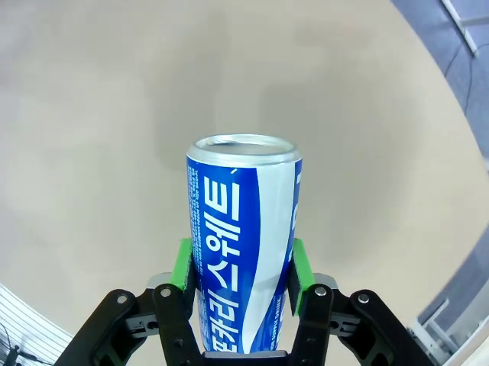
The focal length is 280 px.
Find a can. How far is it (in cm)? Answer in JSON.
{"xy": [243, 175], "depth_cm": 9.8}
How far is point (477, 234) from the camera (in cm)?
37.2
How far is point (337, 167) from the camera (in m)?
0.283
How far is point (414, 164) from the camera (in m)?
0.300
